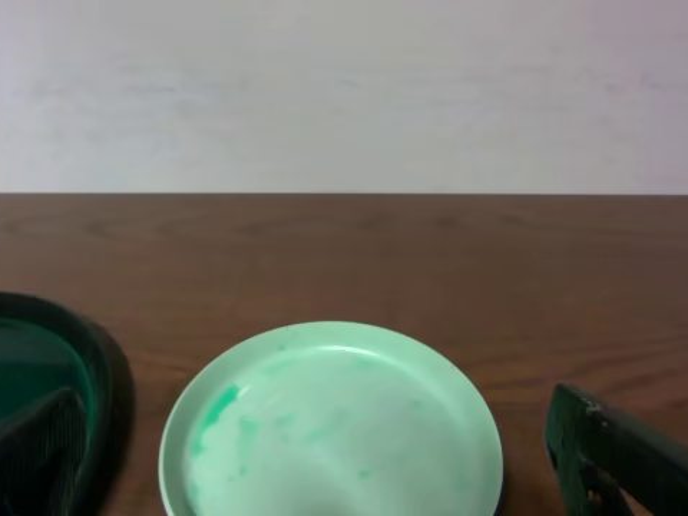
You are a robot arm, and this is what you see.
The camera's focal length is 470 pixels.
How far away from the viewer does the point at <591, 406> sit in centimetres? Answer in a sentence. Answer: The range from the camera to the point at <591, 406> is 8.3 cm.
What's the depth of the point at <265, 350> in this frame in centimetres? Answer in a sentence. Answer: Relative to the camera, the point at <265, 350> sits at a depth of 33.1 cm.
Does the point at <619, 424> lie beyond 13 cm of the camera? Return a boolean. Answer: False
Depth estimate for the point at <172, 174>, please. In centimetres, please. Answer in a sentence. Answer: The depth of the point at <172, 174> is 60.3 cm.
